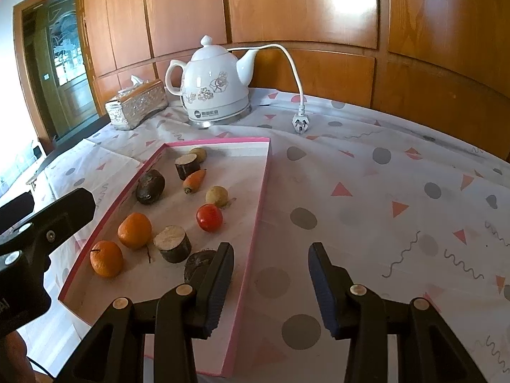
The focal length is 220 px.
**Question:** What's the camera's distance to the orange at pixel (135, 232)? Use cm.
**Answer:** about 19.1 cm

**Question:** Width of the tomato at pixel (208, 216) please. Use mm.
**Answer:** about 28 mm

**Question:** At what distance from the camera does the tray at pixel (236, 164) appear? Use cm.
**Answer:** about 31.8 cm

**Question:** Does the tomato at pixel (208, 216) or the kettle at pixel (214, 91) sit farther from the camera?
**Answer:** the kettle

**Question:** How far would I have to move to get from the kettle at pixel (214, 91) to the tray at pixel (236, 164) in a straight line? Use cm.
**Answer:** about 18.4 cm

